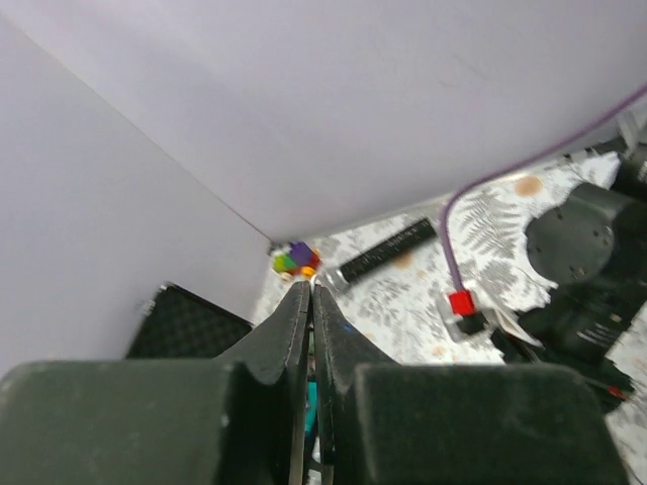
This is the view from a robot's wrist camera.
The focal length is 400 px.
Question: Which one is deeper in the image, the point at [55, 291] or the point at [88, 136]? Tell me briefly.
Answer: Farther: the point at [88, 136]

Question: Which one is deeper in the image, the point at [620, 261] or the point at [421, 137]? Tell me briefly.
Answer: Farther: the point at [421, 137]

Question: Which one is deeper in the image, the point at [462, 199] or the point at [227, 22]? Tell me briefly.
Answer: Farther: the point at [462, 199]

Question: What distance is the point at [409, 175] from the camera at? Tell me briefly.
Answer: Maybe 76.3 centimetres.

